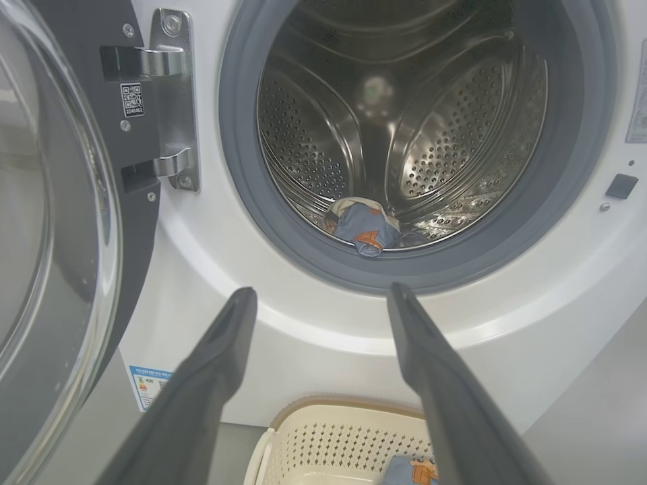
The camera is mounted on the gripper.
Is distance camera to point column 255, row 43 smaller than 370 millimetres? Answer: Yes
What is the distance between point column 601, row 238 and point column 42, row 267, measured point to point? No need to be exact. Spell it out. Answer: Four hundred sixty-two millimetres
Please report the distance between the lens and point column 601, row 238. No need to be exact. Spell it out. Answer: Three hundred twenty-three millimetres
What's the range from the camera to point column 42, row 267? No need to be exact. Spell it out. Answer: One hundred eighty-four millimetres
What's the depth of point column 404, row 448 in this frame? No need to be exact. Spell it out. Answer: Four hundred fifty-one millimetres
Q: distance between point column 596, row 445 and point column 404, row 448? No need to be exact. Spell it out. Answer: Four hundred nineteen millimetres
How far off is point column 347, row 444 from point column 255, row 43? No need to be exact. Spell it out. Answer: Four hundred ninety-four millimetres
